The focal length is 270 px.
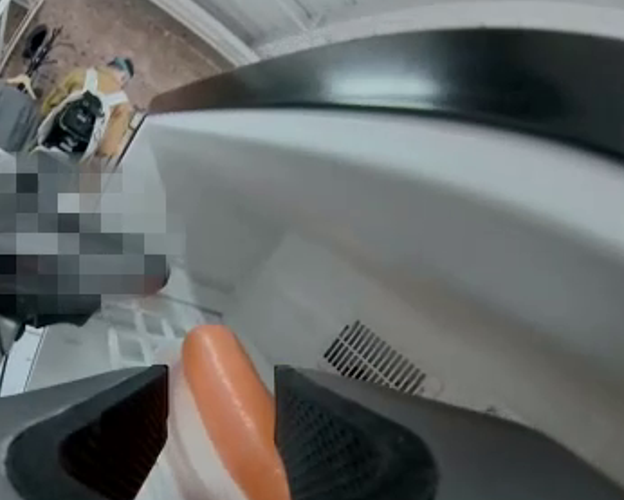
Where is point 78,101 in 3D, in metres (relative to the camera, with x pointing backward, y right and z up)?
(-0.966, -1.173, 0.808)

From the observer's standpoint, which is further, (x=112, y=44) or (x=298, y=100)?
(x=112, y=44)

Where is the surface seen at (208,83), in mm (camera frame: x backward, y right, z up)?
(-118, -48, 86)

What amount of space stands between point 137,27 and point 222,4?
0.864m

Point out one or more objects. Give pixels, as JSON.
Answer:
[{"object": "white plate", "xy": [197, 499]}]

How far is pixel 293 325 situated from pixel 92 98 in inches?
61.75

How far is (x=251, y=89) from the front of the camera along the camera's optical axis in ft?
0.301

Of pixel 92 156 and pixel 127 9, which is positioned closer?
pixel 92 156

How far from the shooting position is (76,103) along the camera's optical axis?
3.174ft

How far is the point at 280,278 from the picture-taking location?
0.321m

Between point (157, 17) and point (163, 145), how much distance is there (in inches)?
111.17

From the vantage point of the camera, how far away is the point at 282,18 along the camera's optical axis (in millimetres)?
1997

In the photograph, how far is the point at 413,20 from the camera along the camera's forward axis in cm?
136.2

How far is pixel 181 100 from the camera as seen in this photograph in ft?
0.450

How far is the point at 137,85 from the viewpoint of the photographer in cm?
189.3

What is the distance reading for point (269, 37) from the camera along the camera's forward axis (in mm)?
2181

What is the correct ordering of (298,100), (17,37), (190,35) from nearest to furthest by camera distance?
(298,100) < (17,37) < (190,35)

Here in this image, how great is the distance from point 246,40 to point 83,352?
3.326 metres
